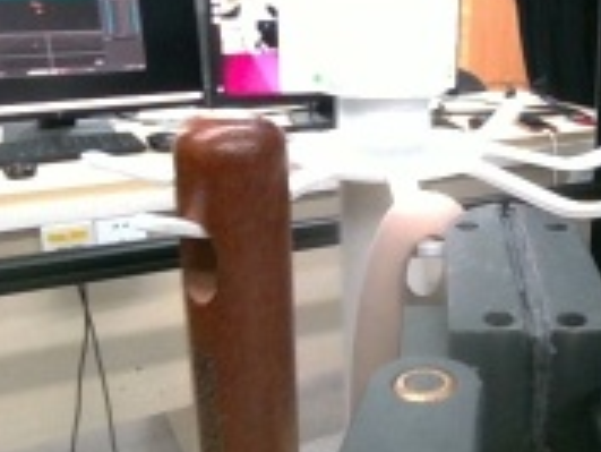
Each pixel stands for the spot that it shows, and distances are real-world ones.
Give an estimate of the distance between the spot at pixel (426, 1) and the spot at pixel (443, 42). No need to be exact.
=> About 0.1 m
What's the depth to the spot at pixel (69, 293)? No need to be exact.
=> About 1.4 m
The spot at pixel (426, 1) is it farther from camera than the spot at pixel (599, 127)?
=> Yep
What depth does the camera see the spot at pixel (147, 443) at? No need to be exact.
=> About 1.8 m
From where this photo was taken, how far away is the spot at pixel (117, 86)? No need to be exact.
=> About 1.6 m
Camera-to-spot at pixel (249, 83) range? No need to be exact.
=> About 1.7 m
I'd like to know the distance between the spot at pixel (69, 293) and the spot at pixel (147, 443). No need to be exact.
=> About 0.6 m
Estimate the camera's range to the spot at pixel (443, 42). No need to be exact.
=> About 1.8 m
